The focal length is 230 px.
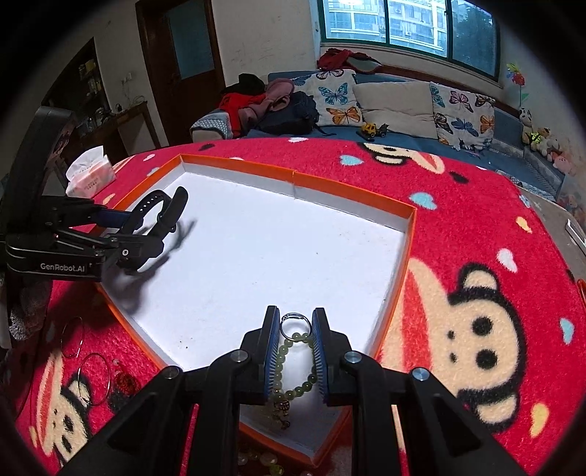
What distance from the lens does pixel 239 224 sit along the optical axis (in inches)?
8.16

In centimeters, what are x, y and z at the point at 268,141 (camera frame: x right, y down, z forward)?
(-4.2, -18.7, 34.3)

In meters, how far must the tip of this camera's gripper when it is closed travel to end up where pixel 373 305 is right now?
0.06

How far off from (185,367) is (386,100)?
1710 mm

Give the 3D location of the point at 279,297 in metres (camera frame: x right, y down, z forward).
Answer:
(-0.010, 0.031, 0.156)

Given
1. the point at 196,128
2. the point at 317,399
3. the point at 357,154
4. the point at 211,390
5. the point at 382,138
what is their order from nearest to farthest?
the point at 211,390 → the point at 317,399 → the point at 357,154 → the point at 196,128 → the point at 382,138

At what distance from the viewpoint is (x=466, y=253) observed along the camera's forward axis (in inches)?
6.43

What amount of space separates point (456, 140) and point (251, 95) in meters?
1.42

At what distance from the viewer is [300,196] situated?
22.0 cm

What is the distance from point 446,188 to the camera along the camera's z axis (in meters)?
0.23

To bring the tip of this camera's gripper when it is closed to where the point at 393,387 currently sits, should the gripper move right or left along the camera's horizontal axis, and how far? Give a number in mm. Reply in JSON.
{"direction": "right", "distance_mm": 33}

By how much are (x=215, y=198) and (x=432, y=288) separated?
0.23 m

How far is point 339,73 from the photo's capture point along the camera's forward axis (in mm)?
1181

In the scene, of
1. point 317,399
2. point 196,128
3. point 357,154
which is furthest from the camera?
point 196,128

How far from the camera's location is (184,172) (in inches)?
11.28

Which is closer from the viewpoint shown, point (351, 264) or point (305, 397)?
point (305, 397)

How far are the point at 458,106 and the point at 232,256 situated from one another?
1.82 m

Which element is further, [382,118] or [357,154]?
[382,118]

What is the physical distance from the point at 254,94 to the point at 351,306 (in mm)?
1489

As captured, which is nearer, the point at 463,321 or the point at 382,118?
the point at 463,321

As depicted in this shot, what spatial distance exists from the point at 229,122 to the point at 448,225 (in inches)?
50.76

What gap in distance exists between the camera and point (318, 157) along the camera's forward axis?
28.6cm

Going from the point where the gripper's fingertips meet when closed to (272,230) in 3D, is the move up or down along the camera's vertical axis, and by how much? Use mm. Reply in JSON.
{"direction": "up", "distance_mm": 57}

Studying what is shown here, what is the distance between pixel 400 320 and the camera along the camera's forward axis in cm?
13.9

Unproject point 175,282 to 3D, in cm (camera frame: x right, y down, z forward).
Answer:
(-10.0, 2.4, 17.0)

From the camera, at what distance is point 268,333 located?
92mm

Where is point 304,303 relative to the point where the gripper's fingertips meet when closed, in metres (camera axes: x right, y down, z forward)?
(0.006, -0.002, 0.023)
